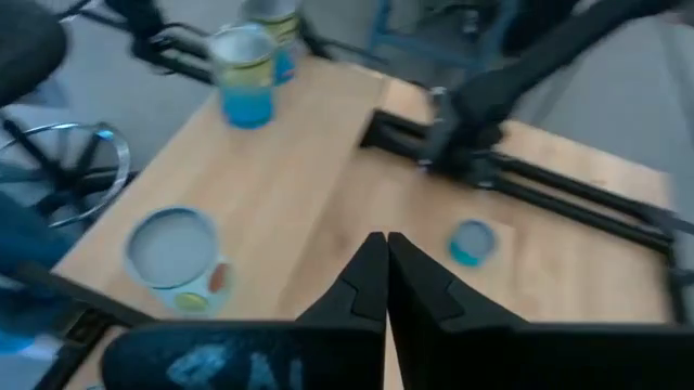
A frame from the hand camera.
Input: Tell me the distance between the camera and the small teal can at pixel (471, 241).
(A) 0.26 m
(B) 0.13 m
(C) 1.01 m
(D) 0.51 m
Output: D
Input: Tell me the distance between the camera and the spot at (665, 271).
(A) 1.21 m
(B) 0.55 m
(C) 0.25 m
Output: B
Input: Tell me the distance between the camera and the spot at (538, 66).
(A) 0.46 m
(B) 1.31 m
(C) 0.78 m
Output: A
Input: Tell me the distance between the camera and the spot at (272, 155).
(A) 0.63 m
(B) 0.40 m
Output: B
